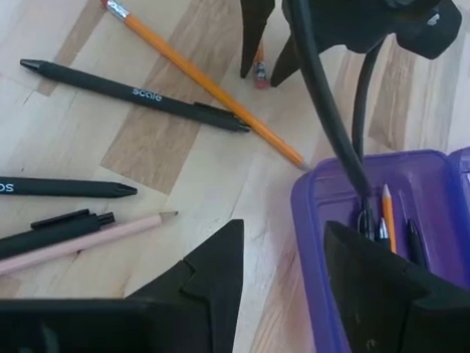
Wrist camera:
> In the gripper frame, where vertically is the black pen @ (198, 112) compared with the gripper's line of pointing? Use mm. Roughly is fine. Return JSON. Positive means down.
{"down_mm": -19}
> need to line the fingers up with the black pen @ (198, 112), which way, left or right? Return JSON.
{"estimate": "left"}
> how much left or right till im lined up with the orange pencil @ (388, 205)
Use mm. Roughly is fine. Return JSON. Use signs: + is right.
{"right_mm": 97}
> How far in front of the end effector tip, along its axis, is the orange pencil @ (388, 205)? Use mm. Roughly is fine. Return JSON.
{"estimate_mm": 142}
